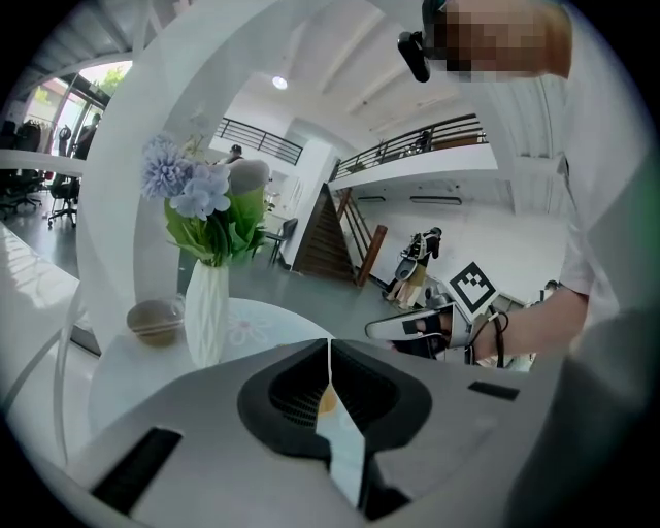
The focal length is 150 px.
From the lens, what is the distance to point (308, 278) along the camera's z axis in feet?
7.86

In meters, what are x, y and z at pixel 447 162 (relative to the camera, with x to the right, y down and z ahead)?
(1.814, -1.559, 1.798)

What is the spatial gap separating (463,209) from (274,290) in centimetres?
366.1

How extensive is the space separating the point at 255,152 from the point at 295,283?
4713 mm

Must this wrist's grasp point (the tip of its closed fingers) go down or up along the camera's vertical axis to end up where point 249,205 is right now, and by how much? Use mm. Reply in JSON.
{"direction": "up", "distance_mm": 124}

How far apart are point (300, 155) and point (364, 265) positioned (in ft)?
14.37

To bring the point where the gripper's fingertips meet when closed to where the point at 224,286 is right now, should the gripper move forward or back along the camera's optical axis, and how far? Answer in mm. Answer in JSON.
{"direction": "forward", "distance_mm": 96}

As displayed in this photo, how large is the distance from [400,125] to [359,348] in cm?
613.5

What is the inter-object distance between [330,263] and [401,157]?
2.85 m

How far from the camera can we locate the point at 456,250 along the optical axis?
8.220 ft

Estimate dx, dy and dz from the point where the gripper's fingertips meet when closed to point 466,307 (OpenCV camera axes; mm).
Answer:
(163, 1, 42)

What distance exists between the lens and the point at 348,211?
4.28 meters

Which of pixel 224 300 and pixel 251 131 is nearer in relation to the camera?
pixel 224 300

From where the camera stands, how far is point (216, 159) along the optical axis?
3588mm

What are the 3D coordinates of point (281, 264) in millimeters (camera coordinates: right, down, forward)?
(-791, 10, 2530)

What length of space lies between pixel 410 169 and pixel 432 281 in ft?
7.12

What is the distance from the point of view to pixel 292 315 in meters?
0.54

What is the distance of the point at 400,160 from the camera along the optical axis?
2649 mm

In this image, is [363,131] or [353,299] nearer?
[353,299]

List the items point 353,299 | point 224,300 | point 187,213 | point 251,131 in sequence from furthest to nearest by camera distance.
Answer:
point 251,131 → point 353,299 → point 224,300 → point 187,213

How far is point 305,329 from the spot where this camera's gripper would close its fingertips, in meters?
0.42

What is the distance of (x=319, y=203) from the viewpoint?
223.8 cm

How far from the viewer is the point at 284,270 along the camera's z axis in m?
2.32

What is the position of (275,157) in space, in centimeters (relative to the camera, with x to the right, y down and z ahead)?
(-172.3, -349.7, 438.2)

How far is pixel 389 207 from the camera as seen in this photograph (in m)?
4.07

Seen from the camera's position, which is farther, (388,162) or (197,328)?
(388,162)

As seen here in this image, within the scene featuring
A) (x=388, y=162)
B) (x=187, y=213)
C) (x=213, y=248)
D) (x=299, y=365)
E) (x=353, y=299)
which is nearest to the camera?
(x=299, y=365)
